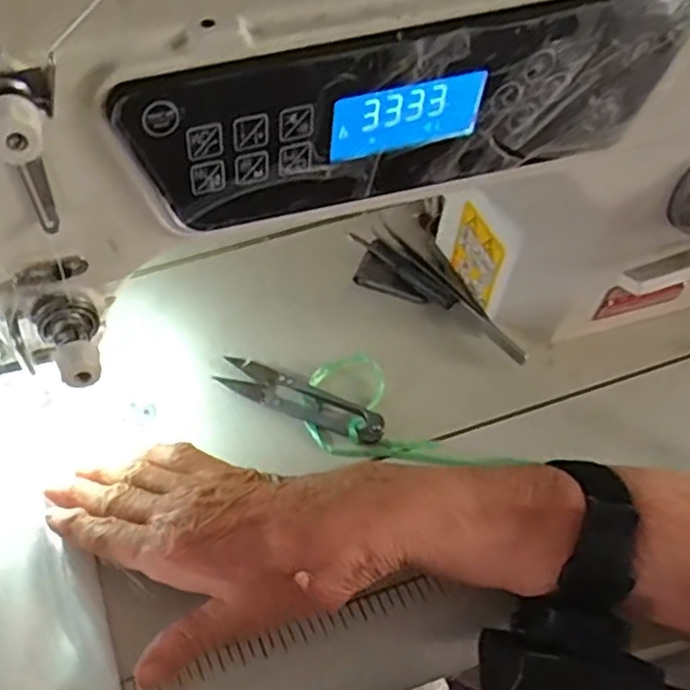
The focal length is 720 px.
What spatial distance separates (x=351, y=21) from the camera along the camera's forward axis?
23.9 cm

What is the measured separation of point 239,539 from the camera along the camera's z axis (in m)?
0.289

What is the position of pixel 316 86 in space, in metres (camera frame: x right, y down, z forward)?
(-0.011, -0.082, 0.245)

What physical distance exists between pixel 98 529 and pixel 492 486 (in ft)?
0.581

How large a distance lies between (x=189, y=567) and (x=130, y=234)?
138 mm

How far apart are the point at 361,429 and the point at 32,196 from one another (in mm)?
212

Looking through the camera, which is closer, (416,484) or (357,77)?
(357,77)

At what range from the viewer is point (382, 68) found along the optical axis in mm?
250

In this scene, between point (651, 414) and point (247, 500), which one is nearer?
point (247, 500)

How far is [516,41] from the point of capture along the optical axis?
0.266m

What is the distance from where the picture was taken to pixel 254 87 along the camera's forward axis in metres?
0.237

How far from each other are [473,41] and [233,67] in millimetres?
82

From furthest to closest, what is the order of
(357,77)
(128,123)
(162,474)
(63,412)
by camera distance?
(63,412), (162,474), (357,77), (128,123)

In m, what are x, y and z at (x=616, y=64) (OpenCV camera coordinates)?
(0.095, -0.098, 0.287)

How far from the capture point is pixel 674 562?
30.4 cm

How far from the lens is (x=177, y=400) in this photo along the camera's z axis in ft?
1.296

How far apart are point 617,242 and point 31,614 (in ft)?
1.102

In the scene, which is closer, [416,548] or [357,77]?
[357,77]

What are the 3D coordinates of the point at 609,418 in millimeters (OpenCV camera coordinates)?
(140, 43, 407)

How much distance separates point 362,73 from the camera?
24.8cm

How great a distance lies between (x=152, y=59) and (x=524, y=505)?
218 millimetres

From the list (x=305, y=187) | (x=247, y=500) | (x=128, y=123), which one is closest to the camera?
(x=128, y=123)

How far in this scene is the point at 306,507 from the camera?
294 millimetres
